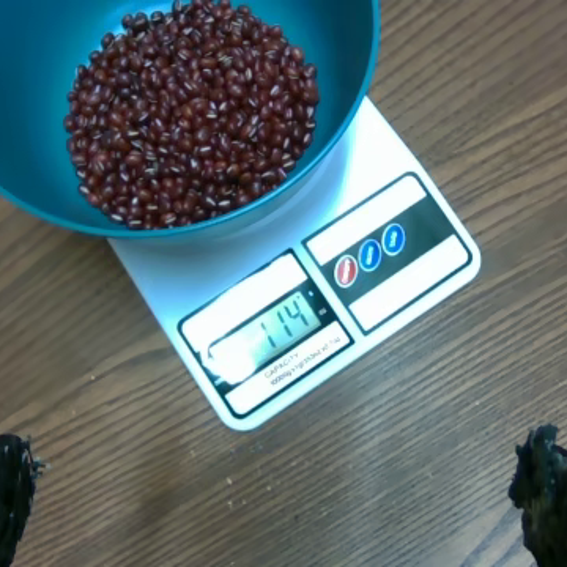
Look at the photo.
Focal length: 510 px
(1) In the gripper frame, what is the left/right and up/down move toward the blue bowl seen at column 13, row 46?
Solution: The in-plane displacement from the gripper axis to the blue bowl seen at column 13, row 46 amounts to 11.7 centimeters to the left and 6.8 centimeters up.
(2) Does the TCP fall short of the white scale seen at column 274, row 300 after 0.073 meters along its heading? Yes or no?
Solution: Yes
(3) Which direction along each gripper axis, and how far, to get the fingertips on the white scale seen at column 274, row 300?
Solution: It's 0.3 centimeters to the left, 4.4 centimeters down and 15.0 centimeters forward in the gripper's frame.
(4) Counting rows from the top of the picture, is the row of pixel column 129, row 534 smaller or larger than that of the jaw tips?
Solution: The row number is larger for pixel column 129, row 534.
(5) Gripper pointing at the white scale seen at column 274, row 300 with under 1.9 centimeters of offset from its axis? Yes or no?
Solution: No
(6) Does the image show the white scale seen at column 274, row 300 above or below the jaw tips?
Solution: In the image, the white scale seen at column 274, row 300 is above the jaw tips.
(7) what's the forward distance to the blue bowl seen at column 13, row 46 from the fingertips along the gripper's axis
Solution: About 17.3 centimeters along the axis.
